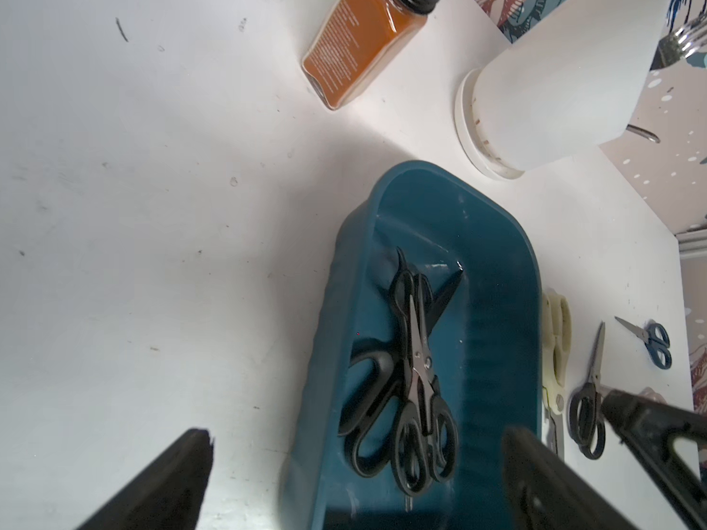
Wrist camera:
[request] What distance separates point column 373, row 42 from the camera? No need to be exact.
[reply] Approximately 19 centimetres.
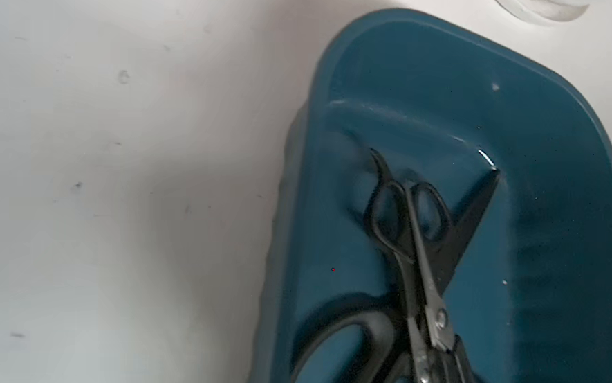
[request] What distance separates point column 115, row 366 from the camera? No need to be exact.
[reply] Approximately 18 centimetres.
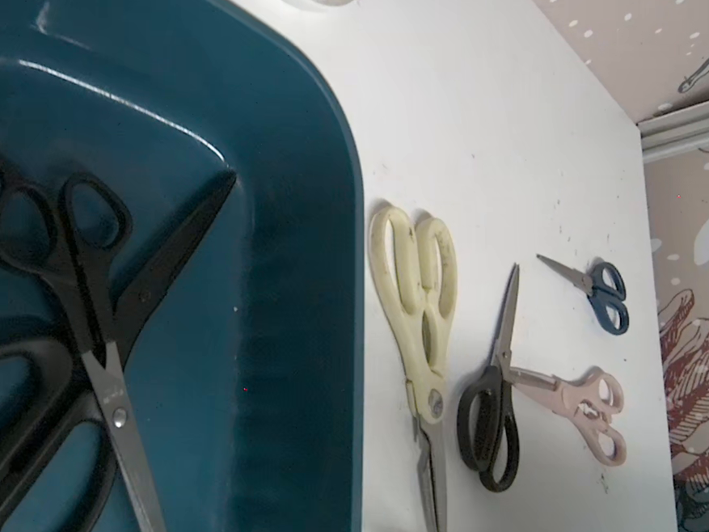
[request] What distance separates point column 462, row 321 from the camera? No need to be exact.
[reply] Approximately 41 centimetres.
